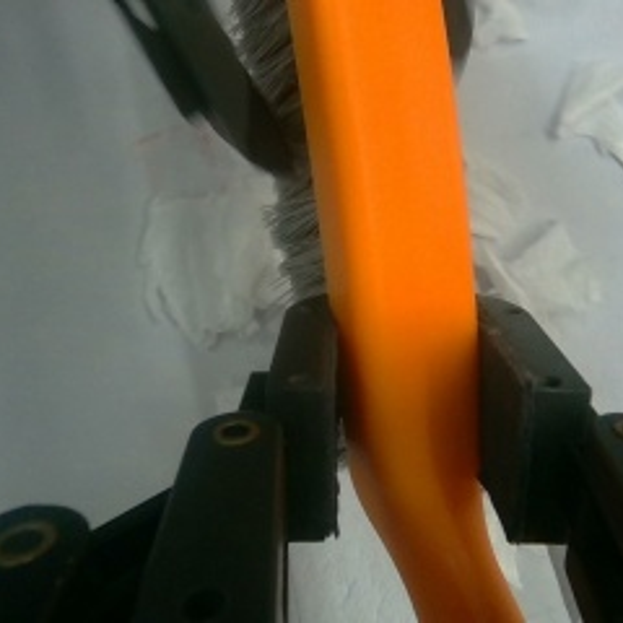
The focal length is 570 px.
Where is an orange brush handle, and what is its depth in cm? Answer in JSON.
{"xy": [369, 45], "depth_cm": 8.2}
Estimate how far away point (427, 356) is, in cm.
8.8
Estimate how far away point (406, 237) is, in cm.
8.6
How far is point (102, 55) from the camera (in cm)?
20.9
